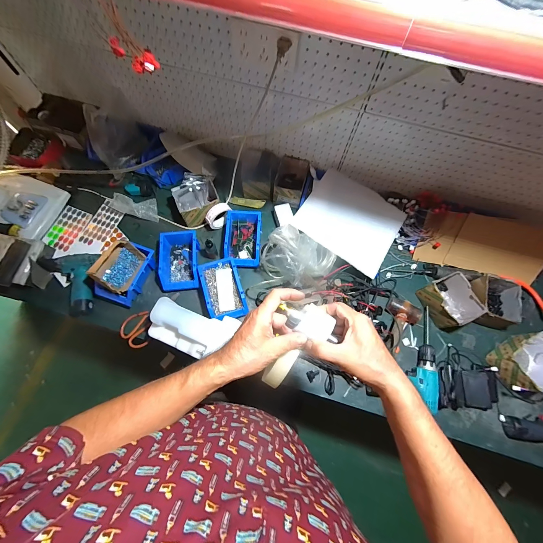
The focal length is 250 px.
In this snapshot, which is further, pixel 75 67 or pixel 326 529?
pixel 75 67

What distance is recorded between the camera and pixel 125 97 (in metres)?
0.885

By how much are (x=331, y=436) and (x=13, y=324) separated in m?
1.807

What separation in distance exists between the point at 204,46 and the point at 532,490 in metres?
2.599

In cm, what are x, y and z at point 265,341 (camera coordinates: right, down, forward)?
(-0.9, 10.1, 35.8)

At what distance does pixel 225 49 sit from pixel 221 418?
0.849m

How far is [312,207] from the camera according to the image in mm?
829

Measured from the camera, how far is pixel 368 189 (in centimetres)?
90.4

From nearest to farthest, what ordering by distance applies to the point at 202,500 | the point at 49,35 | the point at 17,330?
the point at 202,500, the point at 49,35, the point at 17,330

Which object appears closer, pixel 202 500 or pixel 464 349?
pixel 202 500

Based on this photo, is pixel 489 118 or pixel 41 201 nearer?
pixel 489 118

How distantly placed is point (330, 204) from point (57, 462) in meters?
0.834

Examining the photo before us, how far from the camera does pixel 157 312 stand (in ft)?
2.199

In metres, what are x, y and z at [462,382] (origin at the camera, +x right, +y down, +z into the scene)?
(0.567, 0.329, 0.735)

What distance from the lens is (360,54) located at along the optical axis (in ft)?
1.899

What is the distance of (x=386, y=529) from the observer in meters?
1.114

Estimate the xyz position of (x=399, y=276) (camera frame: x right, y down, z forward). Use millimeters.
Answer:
(441, 16, 855)

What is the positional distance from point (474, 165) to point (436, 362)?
597mm

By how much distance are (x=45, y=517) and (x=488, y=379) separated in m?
0.993

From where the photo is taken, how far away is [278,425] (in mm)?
412

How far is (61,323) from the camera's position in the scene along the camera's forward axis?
1.360 metres

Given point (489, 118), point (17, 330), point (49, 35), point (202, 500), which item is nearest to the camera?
point (202, 500)

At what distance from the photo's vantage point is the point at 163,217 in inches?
36.19
